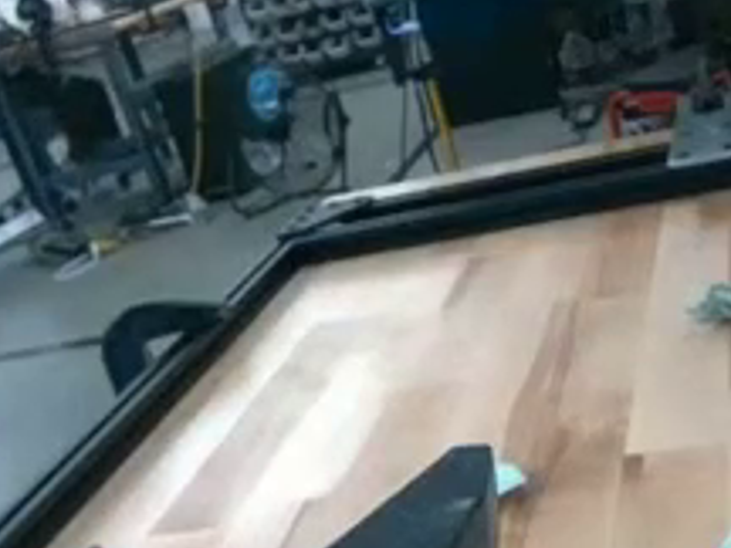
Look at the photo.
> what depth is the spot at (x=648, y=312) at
About 17.1 in from the camera.
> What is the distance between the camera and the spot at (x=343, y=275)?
Its depth is about 22.6 in.
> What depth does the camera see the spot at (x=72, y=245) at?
That's 145.1 in.
